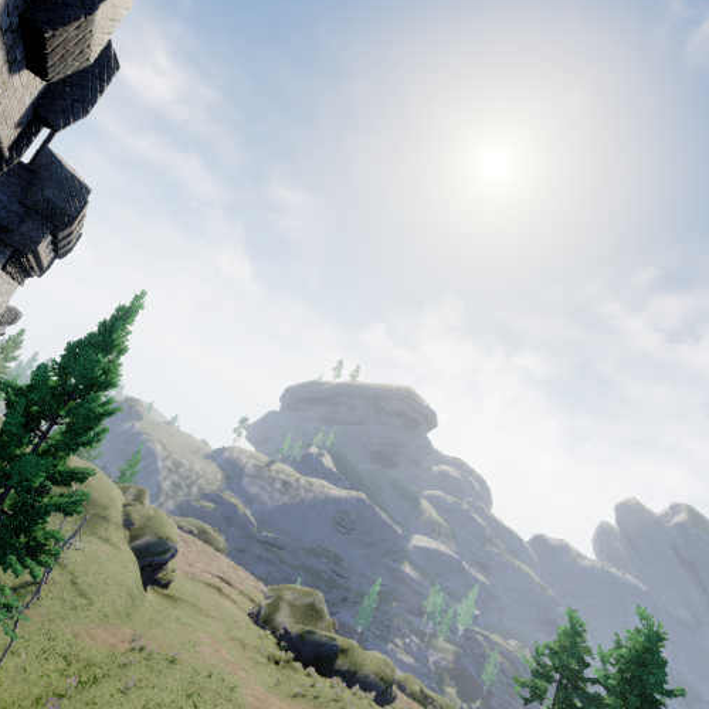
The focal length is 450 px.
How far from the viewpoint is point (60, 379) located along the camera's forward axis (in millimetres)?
14679

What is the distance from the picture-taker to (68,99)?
26.0ft

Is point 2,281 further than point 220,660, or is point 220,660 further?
point 220,660

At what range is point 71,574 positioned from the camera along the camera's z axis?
107 feet

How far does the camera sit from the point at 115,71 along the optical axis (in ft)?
27.8

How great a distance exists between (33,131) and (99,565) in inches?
1491

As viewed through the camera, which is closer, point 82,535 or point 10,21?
point 10,21

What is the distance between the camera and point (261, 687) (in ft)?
104

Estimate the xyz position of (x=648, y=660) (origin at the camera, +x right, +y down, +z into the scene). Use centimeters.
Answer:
(1538, 1588, 2342)

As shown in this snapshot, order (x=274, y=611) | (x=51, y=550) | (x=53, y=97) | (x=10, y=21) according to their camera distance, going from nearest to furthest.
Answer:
(x=10, y=21)
(x=53, y=97)
(x=51, y=550)
(x=274, y=611)

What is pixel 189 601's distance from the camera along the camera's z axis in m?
45.3

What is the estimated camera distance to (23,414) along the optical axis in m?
14.3

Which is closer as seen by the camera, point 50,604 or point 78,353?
point 78,353

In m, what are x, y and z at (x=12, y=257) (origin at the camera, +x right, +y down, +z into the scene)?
(-12.06, -3.46, 16.42)

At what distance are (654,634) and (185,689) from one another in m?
25.9

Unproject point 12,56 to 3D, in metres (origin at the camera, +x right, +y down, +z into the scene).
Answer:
(-4.20, -3.68, 5.66)

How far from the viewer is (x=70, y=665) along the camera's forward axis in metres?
23.1

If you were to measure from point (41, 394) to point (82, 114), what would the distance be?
30.8 ft

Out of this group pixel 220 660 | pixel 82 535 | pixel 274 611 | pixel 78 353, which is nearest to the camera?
pixel 78 353

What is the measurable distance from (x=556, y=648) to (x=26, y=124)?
33821mm

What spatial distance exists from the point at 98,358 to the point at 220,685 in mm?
25065

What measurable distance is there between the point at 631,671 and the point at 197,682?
24538 millimetres

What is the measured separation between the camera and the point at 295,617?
47020mm
